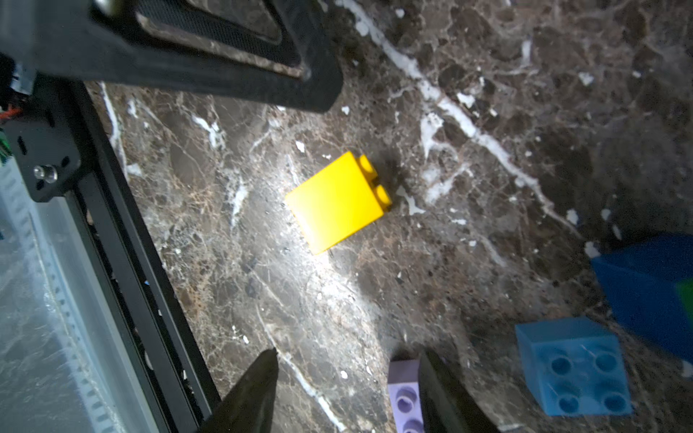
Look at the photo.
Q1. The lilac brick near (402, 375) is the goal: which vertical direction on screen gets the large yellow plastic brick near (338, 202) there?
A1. Down

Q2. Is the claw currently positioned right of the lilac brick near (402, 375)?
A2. No

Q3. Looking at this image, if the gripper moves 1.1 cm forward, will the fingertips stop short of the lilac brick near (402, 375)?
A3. Yes

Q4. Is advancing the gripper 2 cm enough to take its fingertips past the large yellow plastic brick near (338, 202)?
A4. No

